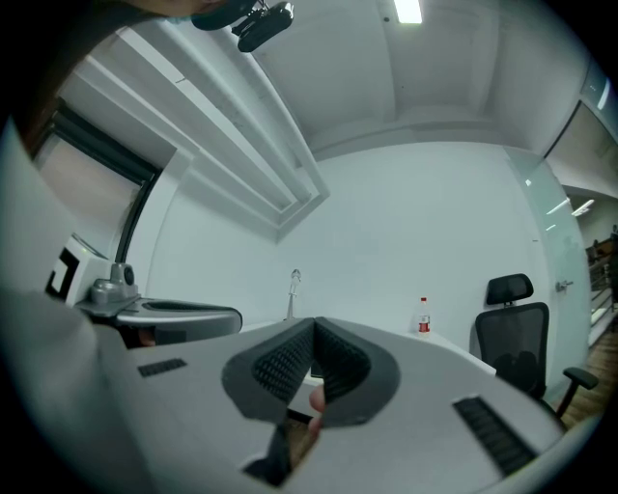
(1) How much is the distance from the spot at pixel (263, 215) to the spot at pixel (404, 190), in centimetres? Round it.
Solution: 127 centimetres.
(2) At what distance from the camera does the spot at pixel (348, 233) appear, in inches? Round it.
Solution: 45 inches.
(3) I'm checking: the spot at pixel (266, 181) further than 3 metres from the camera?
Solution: No.
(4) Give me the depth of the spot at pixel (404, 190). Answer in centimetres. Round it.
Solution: 106 centimetres.
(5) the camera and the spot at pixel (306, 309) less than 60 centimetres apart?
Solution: No.
